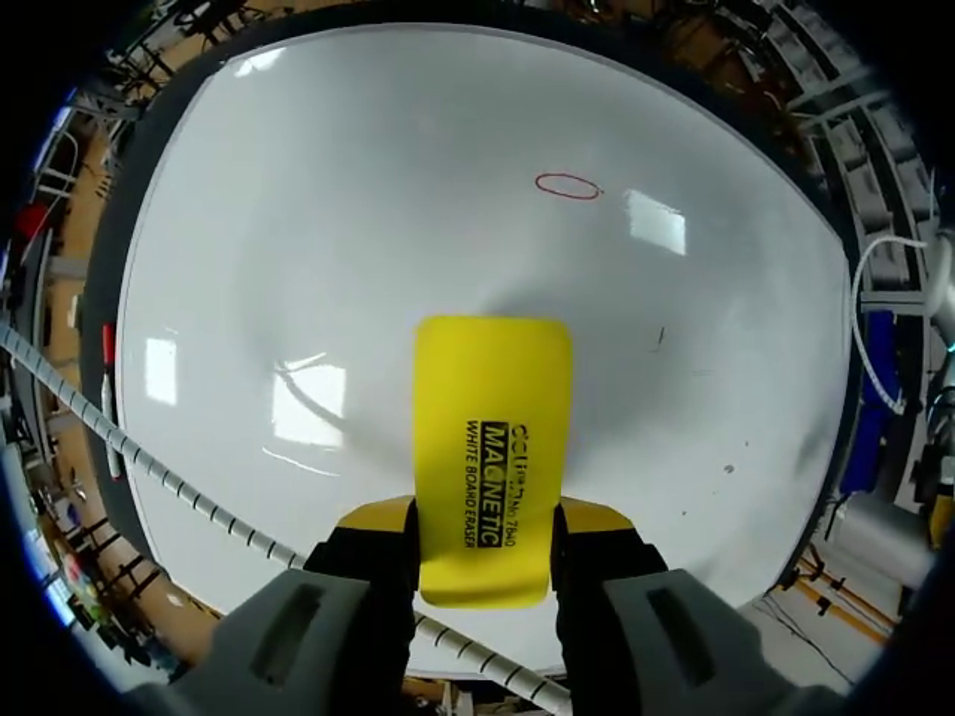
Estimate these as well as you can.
Input: Test: the yellow eraser width greater than 0.03 m?
a: No
b: Yes
Output: b
Input: i need the depth for the yellow eraser
a: 0.040 m
b: 0.088 m
Output: b
